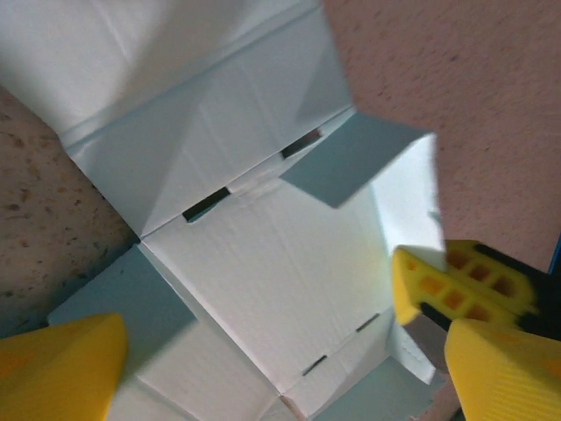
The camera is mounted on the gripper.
| depth to the spot at x=463, y=60 | 9.2 inches. |
| distance from the spot at x=514, y=271 to the spot at x=171, y=161 | 6.3 inches. |
| the spot at x=98, y=168 → the spot at x=365, y=391 length | 9.3 inches. |
